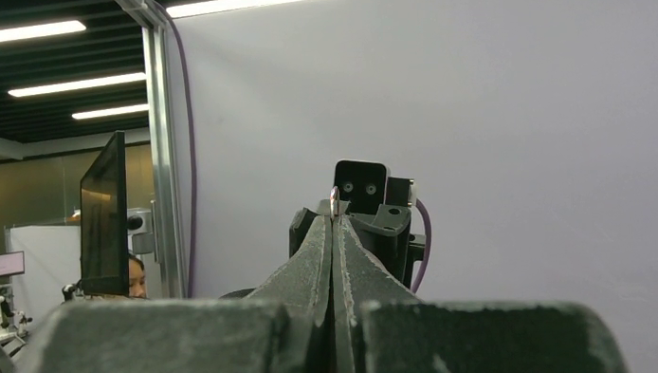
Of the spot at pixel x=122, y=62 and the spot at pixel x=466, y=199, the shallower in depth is the spot at pixel x=466, y=199.
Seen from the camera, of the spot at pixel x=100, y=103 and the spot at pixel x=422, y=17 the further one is the spot at pixel x=100, y=103.
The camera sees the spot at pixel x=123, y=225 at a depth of 52.2 centimeters.
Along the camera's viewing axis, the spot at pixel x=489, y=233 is 64.6 centimeters out.
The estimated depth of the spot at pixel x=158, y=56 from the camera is 70.4 centimeters.
